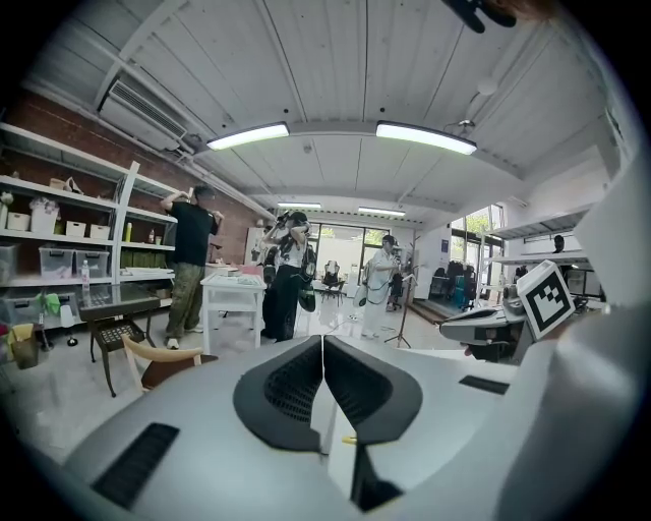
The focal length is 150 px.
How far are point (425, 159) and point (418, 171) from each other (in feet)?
1.193

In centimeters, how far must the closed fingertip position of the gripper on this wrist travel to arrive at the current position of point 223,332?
224.6

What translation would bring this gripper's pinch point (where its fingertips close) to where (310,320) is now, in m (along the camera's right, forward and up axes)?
(-0.245, 2.626, -1.022)

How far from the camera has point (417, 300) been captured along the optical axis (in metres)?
4.489

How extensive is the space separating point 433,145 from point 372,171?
1.405 metres

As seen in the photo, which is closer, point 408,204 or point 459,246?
point 408,204

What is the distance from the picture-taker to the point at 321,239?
4869mm

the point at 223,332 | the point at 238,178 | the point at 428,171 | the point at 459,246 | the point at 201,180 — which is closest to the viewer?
the point at 223,332

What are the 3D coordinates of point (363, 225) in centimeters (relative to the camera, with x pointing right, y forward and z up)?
(126.3, 467.5, 116.2)

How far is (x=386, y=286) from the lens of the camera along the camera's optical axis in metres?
2.136

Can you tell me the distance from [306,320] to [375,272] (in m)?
1.522

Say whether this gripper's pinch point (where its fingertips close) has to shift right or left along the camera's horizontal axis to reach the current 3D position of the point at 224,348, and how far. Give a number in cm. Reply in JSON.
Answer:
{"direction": "left", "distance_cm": 110.5}

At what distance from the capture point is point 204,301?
3.691 ft

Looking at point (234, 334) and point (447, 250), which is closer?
point (234, 334)

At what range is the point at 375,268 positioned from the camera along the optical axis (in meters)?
2.103

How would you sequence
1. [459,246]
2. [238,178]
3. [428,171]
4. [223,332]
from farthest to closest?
[459,246]
[238,178]
[428,171]
[223,332]

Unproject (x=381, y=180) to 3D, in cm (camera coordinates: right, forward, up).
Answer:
(119.8, 282.1, 167.7)

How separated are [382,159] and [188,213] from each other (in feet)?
9.195

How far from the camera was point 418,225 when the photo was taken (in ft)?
14.827

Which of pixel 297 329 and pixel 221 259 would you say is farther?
pixel 221 259

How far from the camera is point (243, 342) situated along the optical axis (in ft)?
5.302

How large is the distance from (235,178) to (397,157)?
3.571 meters

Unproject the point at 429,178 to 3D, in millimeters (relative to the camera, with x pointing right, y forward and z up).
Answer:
(2007, 2351, 1584)

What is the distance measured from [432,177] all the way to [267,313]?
3.549 meters

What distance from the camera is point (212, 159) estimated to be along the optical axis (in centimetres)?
234.9

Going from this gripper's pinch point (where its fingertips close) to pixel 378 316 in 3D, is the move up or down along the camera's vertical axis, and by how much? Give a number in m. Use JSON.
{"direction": "down", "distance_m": 0.790}

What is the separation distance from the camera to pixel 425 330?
8.420 feet
